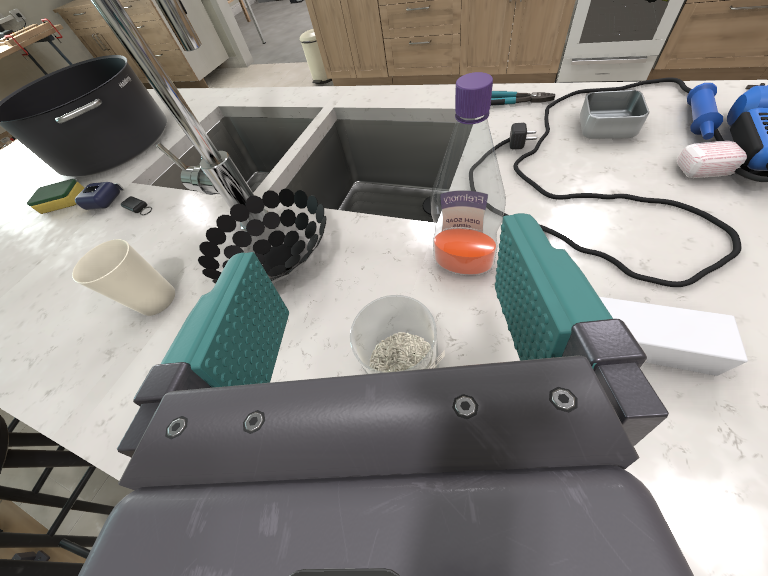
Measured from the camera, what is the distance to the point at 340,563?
1.82 inches

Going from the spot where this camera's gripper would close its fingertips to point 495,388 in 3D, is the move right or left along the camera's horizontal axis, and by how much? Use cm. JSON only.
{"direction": "right", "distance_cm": 2.3}

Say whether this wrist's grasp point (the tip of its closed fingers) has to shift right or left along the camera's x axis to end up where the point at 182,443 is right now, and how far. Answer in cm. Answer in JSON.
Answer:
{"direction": "left", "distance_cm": 4.0}

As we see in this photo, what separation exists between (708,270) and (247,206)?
0.649 m

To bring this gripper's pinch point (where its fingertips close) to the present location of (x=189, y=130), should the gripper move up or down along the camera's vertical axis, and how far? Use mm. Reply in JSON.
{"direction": "up", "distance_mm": 212}

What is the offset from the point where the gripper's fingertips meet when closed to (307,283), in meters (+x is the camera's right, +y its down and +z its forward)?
(-0.117, 0.000, 0.352)

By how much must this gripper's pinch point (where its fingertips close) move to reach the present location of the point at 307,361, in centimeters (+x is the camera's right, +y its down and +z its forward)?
(-9.9, 10.3, 27.7)

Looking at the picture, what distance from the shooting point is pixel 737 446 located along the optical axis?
0.287 m

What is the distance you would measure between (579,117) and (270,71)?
3.935m

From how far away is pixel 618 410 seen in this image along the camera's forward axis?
0.206 ft

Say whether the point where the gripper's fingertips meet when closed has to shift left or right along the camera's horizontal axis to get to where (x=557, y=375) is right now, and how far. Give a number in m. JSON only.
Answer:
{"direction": "right", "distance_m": 0.035}

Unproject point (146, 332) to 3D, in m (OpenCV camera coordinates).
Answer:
(-0.366, 0.069, 0.482)

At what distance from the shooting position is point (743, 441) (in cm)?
28.9

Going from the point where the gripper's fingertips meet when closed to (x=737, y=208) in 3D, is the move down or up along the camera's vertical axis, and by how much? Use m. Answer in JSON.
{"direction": "up", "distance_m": 0.102}

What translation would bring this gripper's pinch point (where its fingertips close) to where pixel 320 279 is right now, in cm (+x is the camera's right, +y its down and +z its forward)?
(-9.7, -0.6, 35.2)

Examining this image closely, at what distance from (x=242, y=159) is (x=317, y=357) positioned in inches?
35.45

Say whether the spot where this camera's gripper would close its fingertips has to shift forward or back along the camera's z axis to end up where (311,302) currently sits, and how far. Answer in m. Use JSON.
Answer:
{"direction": "forward", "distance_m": 0.330}

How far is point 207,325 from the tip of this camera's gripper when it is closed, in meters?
0.066

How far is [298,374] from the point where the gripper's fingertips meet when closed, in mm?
313

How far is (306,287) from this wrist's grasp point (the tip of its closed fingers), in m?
0.367
